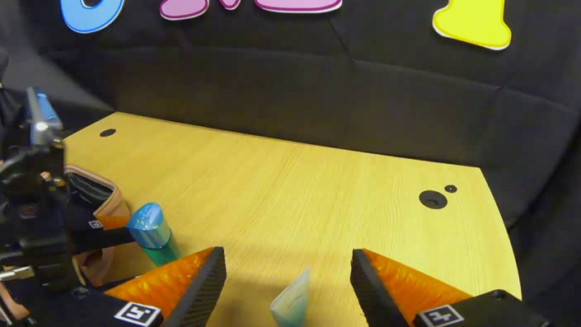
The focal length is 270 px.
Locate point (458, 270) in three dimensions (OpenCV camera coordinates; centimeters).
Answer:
(23.6, 17.9, 28.9)

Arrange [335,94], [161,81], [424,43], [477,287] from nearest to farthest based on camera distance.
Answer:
[477,287] < [424,43] < [335,94] < [161,81]

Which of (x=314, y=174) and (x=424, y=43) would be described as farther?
(x=314, y=174)

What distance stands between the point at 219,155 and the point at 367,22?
398mm

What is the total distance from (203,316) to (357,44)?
0.44m

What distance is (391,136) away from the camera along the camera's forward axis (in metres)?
0.49

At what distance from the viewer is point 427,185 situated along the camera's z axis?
0.45 m

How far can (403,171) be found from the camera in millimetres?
483

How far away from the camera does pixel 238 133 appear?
596 mm

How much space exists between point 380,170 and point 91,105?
0.88 meters

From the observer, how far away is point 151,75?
52.8 centimetres

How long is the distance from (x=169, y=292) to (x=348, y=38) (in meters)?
0.43

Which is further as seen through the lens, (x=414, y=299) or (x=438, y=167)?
(x=438, y=167)

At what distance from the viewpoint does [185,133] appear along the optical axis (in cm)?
60.5

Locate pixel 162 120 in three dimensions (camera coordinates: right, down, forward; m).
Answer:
(-0.354, -0.128, 0.661)

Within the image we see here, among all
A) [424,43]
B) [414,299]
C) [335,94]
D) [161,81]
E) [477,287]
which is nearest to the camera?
[414,299]

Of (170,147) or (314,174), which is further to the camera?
(170,147)

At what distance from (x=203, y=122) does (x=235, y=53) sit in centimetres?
22.0

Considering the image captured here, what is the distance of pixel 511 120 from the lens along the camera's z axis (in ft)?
1.24

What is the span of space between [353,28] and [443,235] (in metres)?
0.40

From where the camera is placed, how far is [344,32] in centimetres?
37.1

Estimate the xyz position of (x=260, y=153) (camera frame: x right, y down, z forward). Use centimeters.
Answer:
(-6.2, -2.2, 53.3)

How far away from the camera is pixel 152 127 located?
24.98 inches
